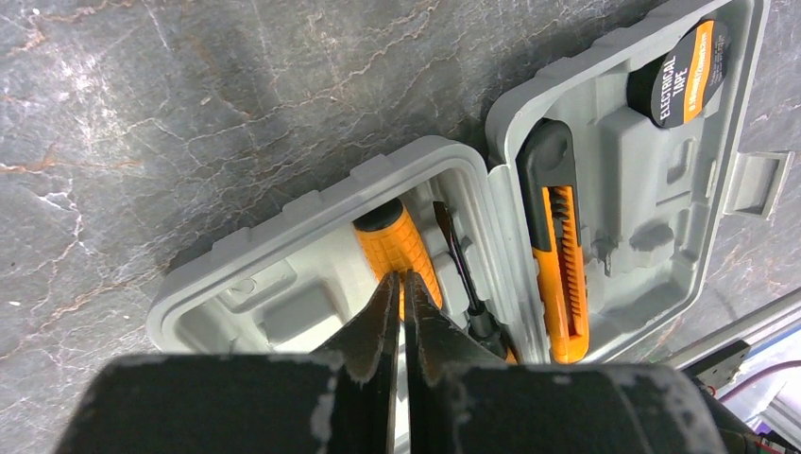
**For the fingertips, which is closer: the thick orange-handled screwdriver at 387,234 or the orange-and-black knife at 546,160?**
Closest is the thick orange-handled screwdriver.

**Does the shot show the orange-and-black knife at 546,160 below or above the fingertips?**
The orange-and-black knife at 546,160 appears above the fingertips in the shot.

